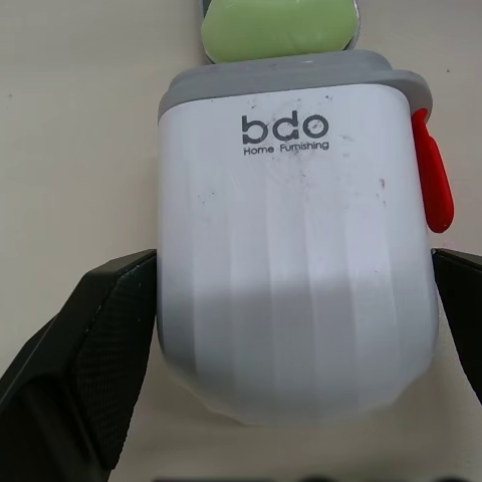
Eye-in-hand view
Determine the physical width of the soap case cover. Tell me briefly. From the image, the width of the soap case cover is estimated at 5.8 cm.
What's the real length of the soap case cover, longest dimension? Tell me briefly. Tip to tip, the soap case cover measures about 8.1 cm.
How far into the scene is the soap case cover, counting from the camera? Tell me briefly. From the lens, the soap case cover is about 7.8 cm away.
